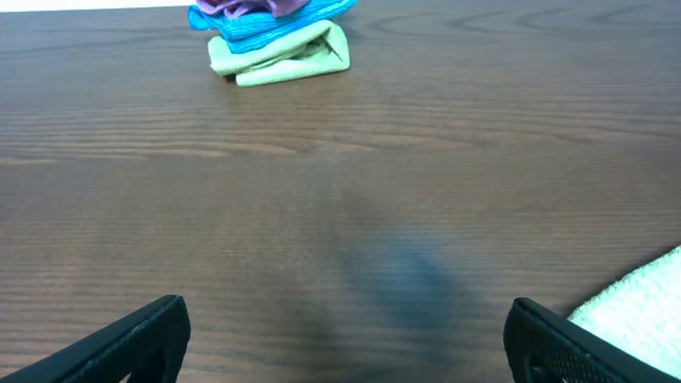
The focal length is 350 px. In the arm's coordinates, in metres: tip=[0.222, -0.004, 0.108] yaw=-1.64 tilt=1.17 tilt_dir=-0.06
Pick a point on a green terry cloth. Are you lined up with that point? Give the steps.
Green terry cloth: pixel (309, 53)
Going straight down, the gripper lands: below the image
Error right in the image ≈ -0.041 m
Error up in the image ≈ 0.337 m
Image right, in the arm's axes = (cos(yaw), sin(yaw)) = (cos(-1.64), sin(-1.64)) = (-0.069, -0.998)
Image up, in the arm's axes = (-sin(yaw), cos(yaw)) = (0.998, -0.069)
Move = error right * image right + error up * image up = -0.041 * (-0.069, -0.998) + 0.337 * (0.998, -0.069) = (0.339, 0.018) m
Goal = tip + move = (0.222, -0.004) + (0.339, 0.018) = (0.561, 0.014) m
Length of the move = sqrt(0.339^2 + 0.018^2) = 0.339 m
Lined up (within 0.02 m)? 0.339 >= 0.02, so no
